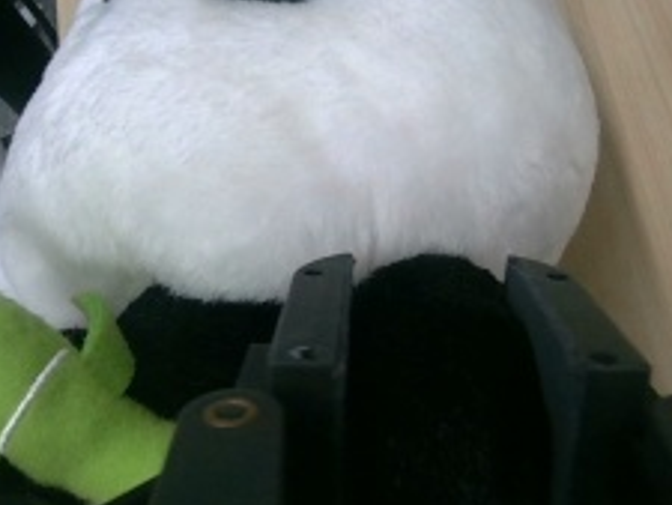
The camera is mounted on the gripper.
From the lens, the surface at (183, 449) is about 6.3cm away.
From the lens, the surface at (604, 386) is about 6.9cm away.
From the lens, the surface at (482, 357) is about 9.0cm away.
